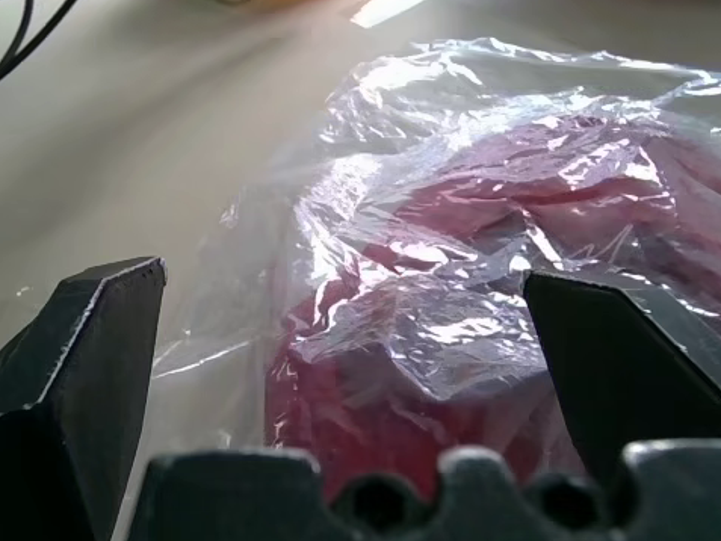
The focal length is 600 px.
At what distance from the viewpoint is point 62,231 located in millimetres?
303

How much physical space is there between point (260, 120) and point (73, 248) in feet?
0.400

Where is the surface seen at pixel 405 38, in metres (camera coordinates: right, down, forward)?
(0.027, -0.139, 0.357)

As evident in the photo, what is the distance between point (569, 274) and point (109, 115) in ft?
1.150

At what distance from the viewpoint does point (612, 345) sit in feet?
0.262

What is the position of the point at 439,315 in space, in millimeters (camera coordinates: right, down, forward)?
(16, 9, 124)

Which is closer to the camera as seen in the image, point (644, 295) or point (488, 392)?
point (644, 295)

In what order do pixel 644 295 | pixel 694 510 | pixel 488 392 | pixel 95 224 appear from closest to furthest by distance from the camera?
1. pixel 694 510
2. pixel 644 295
3. pixel 488 392
4. pixel 95 224

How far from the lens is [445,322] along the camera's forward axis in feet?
0.403

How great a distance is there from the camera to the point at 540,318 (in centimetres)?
10.1

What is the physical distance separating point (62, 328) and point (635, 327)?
2.66 inches

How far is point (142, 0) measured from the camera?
1.589ft

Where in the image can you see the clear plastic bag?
[434, 121]

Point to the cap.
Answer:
(433, 407)

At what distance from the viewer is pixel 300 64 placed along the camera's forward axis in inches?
14.32

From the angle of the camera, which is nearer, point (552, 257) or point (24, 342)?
point (24, 342)

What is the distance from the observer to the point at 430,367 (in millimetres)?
118

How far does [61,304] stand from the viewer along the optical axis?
6.9 centimetres
